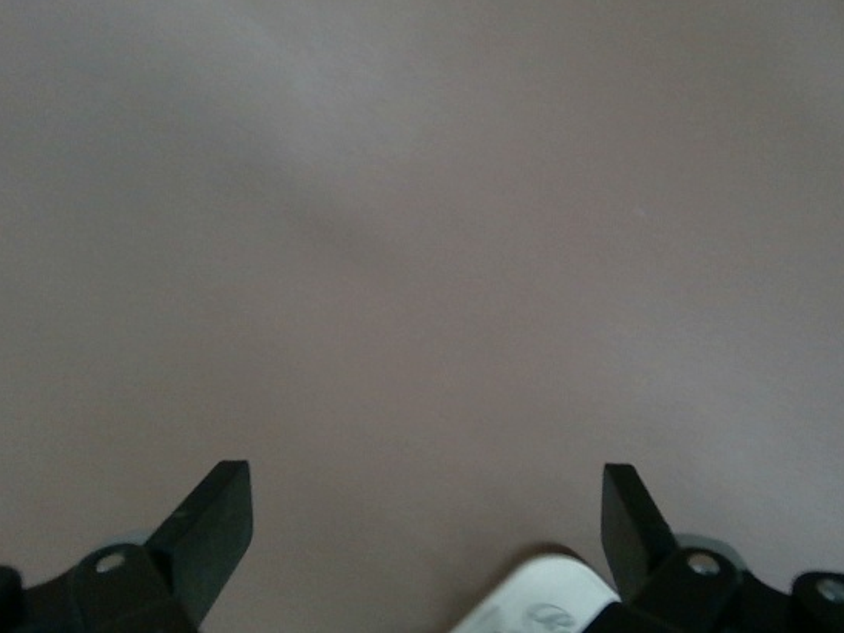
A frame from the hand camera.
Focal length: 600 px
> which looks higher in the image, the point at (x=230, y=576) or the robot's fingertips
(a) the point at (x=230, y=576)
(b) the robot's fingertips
b
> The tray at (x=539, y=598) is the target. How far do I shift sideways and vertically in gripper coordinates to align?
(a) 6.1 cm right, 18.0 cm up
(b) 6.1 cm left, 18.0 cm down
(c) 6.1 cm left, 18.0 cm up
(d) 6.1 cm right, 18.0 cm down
d
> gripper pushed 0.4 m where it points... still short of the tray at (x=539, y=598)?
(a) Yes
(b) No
b
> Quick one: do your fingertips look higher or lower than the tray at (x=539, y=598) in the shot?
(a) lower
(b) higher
b
